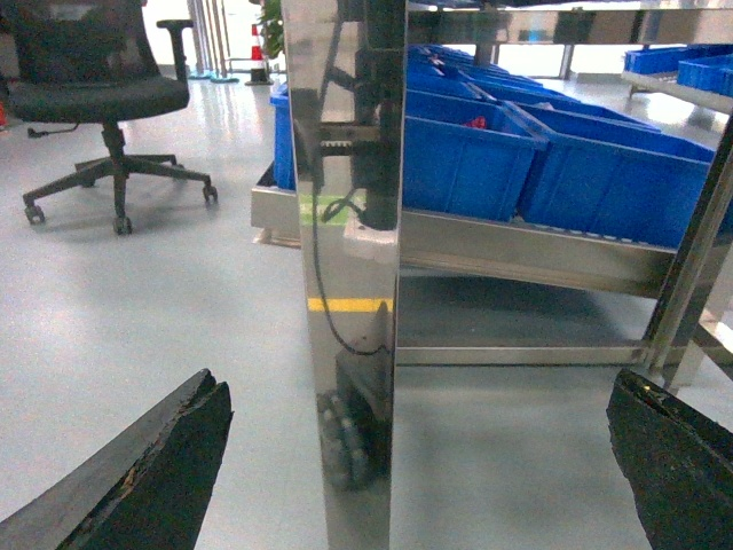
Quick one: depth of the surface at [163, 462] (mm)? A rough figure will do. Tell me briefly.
Around 74 millimeters.
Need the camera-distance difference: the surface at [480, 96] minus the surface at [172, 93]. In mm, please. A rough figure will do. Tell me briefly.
Close to -220 millimeters.
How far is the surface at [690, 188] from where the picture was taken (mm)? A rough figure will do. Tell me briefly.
Its depth is about 848 millimeters.
